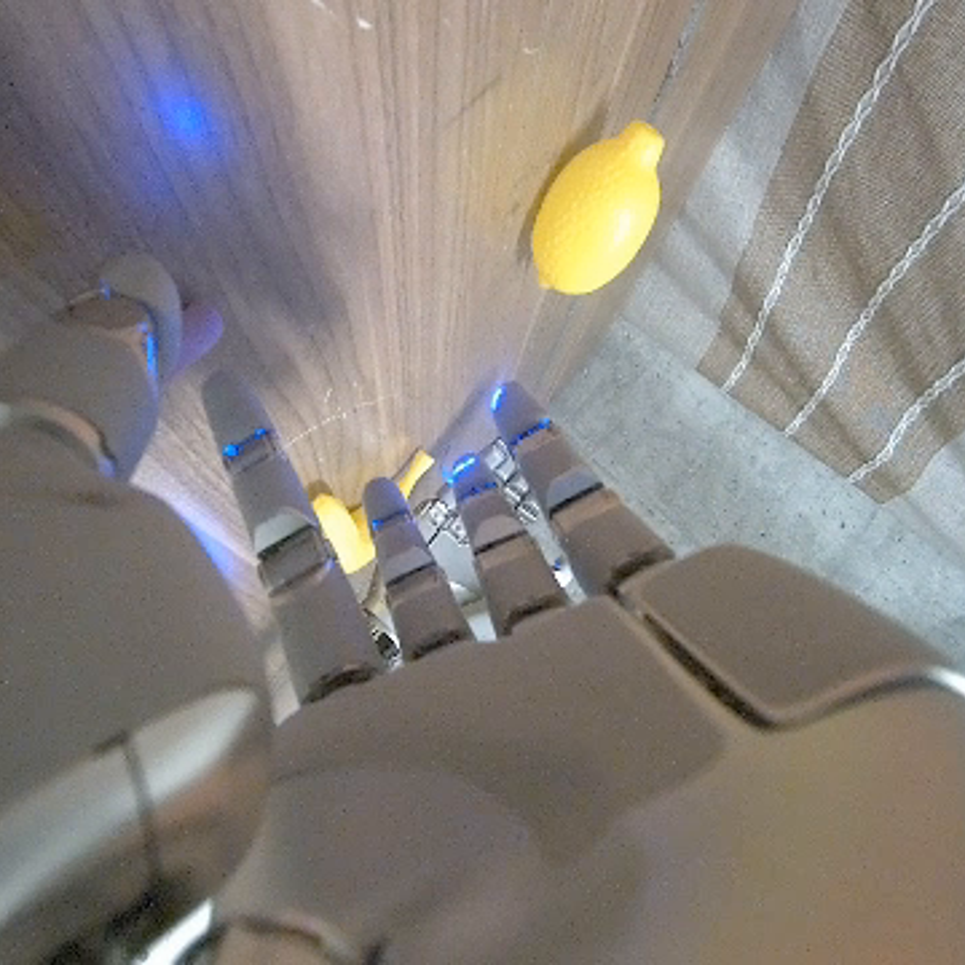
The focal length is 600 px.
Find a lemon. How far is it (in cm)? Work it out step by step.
Pixel: (607, 191)
Endpoints: (557, 180), (645, 236)
Apparent size = sqrt((645 - 557)^2 + (236 - 180)^2) = 104 px
Physical size ≈ 5.1 cm
Distance = focal length * physical size / apparent size = 600 * 5.1 / 104 = 29.4 cm
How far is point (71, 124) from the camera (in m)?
0.10
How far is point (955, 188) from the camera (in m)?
0.51
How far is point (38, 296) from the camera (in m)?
0.12
